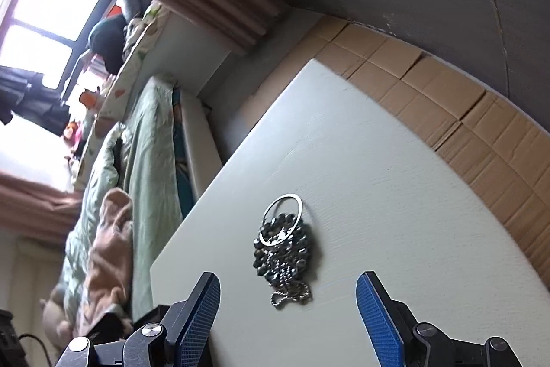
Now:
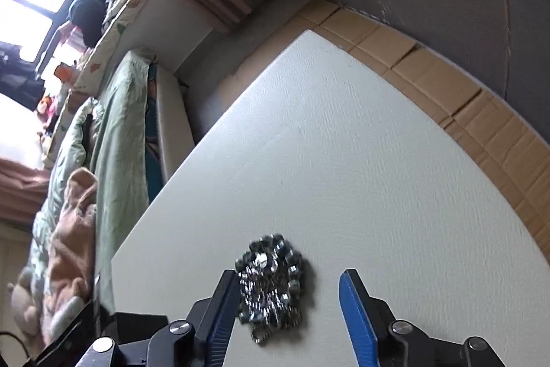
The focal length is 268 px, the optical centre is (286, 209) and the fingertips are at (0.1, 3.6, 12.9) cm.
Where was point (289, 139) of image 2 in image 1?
[305, 155]
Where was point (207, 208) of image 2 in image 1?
[239, 215]
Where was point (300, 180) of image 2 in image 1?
[314, 189]
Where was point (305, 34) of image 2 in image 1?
[309, 64]
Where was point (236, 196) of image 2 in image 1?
[262, 204]
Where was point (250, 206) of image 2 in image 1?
[274, 213]
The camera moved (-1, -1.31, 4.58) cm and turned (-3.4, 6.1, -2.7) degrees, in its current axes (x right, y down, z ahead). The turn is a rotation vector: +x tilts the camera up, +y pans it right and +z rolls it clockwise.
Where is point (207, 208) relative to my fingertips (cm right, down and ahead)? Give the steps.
In image 1: (239, 215)
Lens distortion: small
Without the rotation = (239, 215) rotated by (3.4, -6.1, 2.7) degrees = (209, 196)
Disparity in y = 196 − 208 = -12 px
Pixels from centre = 196 − 209 = -13 px
Depth = (focal length × move down − pixels from centre × move ahead) ÷ disparity = (268 × (-1.31) − (-13) × 4.58) ÷ (-12) = (-351.08 − (-59.54)) ÷ (-12) = -291.54 ÷ (-12) = 24.3 cm
Right of the camera ≈ -7.4 cm
Down from the camera ≈ -0.1 cm
Offset = (right, down, depth) − fingertips = (-7.4, -0.1, 24.3) − (0.1, 3.6, 12.9) = (-7.5, -3.7, 11.4) cm
Is that point where the fingertips would close? no
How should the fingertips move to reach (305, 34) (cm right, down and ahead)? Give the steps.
In image 1: (309, 64)
Lens distortion: too large to triangulate
Depth by eye ≈ 21.8 cm
Right of the camera ≈ 1.8 cm
Down from the camera ≈ -16.8 cm
Offset = (right, down, depth) − fingertips = (1.8, -16.8, 21.8) − (0.1, 3.6, 12.9) = (1.7, -20.4, 8.9) cm
Is that point where the fingertips would close? no
